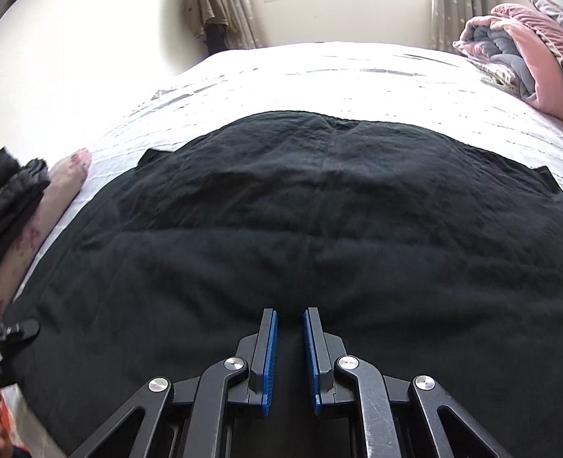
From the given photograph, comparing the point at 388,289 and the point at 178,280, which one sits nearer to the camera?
the point at 388,289

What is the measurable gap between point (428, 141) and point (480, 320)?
16.4 centimetres

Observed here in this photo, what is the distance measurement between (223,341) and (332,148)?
0.534ft

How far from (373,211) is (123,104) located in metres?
1.777

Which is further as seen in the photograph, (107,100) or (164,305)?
(107,100)

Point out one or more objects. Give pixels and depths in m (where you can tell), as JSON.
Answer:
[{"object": "dark folded clothes", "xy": [3, 206]}, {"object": "bedspread", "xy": [331, 77], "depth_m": 0.505}]

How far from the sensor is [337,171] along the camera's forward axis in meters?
0.167

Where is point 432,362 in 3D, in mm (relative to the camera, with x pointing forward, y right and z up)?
(85, 67, -58)

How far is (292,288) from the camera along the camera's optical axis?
0.401ft

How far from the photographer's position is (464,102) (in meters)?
0.355

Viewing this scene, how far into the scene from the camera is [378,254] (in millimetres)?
123

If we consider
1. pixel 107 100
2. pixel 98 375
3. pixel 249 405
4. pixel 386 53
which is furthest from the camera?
pixel 107 100

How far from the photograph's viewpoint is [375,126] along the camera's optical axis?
21.9 cm

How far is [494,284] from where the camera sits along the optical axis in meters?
0.099

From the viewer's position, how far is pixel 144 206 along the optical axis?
0.703ft

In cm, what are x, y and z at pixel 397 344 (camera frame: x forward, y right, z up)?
(9.5, 5.2, -5.1)

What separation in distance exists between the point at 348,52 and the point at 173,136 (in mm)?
730

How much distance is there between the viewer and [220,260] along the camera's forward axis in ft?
0.465
